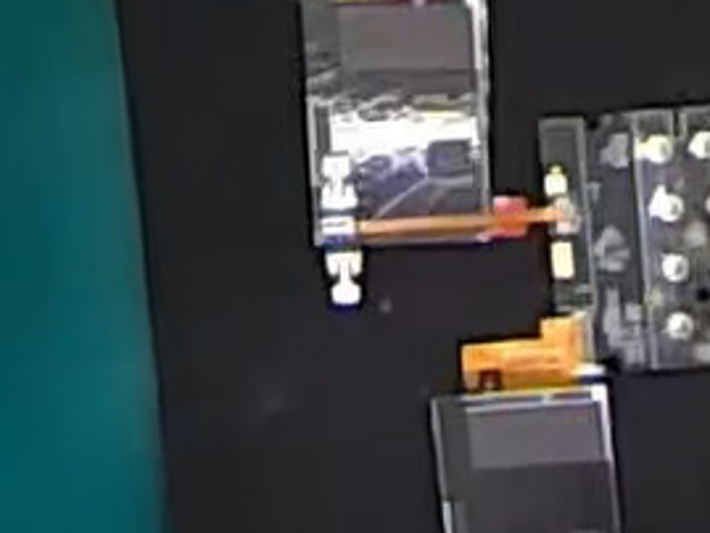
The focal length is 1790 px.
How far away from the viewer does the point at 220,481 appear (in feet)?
1.507

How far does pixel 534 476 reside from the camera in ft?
1.447

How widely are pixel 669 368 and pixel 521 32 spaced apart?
0.291ft

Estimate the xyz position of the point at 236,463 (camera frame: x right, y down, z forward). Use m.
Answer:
(-0.030, 0.050, 0.458)

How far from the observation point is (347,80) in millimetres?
441

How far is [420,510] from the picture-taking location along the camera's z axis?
44.6 centimetres

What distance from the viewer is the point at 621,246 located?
43.0cm

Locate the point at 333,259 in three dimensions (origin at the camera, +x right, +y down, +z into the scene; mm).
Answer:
(-5, -2, 443)

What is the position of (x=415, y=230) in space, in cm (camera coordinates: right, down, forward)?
(1.5, -0.9, 43.9)

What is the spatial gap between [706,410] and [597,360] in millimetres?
29

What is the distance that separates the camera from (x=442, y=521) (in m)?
0.445

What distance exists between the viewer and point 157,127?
454 millimetres

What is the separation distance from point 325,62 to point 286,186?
0.032 m

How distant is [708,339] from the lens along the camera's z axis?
428 millimetres

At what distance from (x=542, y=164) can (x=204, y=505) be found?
12.3 centimetres

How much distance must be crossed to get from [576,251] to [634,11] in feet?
0.194

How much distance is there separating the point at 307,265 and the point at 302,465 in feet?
0.167

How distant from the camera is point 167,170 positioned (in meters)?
0.453
